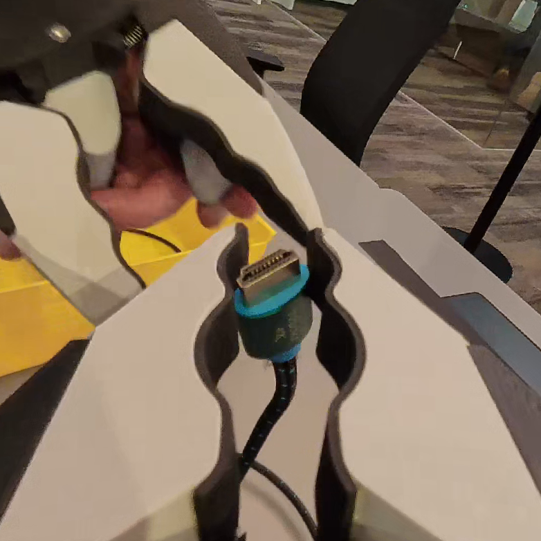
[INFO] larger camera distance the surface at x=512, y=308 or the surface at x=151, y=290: The surface at x=512, y=308
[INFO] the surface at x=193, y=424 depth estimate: 7.8 centimeters
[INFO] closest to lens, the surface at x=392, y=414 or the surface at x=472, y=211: The surface at x=392, y=414
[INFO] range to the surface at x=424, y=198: 266.6 centimeters
